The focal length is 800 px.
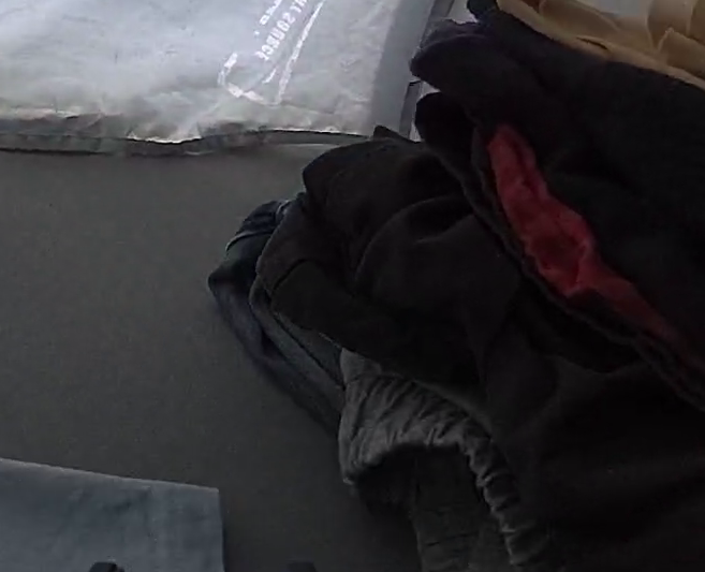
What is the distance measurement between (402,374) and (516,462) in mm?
70

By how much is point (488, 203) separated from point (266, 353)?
0.14 m

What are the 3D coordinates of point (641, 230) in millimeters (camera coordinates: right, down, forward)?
(91, -19, 239)

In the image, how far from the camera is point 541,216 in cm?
25.9

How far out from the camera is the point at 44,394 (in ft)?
0.96

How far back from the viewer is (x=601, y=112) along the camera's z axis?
0.817 feet

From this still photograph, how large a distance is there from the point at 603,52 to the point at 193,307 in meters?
0.22

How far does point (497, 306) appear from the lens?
246 mm

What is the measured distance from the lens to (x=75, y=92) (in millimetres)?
468

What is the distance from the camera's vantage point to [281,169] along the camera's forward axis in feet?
1.84

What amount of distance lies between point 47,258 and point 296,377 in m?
0.14

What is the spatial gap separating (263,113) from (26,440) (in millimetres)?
348

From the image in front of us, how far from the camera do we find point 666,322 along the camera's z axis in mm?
230

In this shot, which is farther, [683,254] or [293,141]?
[293,141]

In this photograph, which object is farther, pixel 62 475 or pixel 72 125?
pixel 72 125

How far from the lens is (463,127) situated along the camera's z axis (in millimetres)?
285

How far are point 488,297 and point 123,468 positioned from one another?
0.14 metres

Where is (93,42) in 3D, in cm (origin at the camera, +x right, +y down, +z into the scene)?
(-15.2, -15.2, 45.5)

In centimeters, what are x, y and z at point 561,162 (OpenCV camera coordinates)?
(7.0, -4.1, 25.7)

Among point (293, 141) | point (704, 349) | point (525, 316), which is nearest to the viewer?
point (704, 349)

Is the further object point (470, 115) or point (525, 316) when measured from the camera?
point (470, 115)

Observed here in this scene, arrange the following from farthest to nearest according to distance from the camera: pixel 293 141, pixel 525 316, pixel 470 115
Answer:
pixel 293 141, pixel 470 115, pixel 525 316

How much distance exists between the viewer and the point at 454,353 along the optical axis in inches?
10.63
